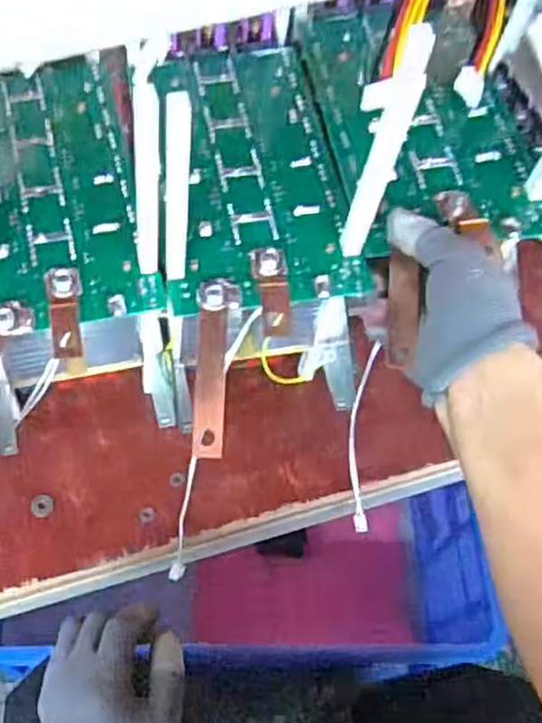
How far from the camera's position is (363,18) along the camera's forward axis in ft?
2.06

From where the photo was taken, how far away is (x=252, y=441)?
23.61 inches

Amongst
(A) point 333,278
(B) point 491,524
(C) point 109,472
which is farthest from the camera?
(C) point 109,472

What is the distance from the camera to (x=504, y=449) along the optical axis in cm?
41.0

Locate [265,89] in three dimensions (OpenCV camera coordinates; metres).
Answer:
(-0.009, -0.198, 0.576)

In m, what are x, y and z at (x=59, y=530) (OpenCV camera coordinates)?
(-0.167, 0.134, 0.538)

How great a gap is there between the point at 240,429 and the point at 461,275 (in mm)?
227

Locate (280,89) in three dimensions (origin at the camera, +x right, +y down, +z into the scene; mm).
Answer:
(2, -198, 575)

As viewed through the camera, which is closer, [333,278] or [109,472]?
[333,278]

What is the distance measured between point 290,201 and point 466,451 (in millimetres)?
208

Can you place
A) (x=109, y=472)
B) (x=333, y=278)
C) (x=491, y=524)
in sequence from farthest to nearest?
(x=109, y=472) → (x=333, y=278) → (x=491, y=524)

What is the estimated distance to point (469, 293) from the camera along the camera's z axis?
1.472 ft

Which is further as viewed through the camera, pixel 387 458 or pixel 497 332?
pixel 387 458

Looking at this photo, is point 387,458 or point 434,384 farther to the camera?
point 387,458

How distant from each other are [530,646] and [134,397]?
13.61 inches

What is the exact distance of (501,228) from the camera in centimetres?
52.6

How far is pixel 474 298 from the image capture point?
446 mm

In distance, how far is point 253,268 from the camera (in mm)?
483

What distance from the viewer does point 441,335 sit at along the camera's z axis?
0.45 meters

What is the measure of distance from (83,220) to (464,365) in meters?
0.26

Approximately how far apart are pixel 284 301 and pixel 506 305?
12.3 cm

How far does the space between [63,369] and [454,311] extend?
0.28 meters

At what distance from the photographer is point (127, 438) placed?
1.898 ft
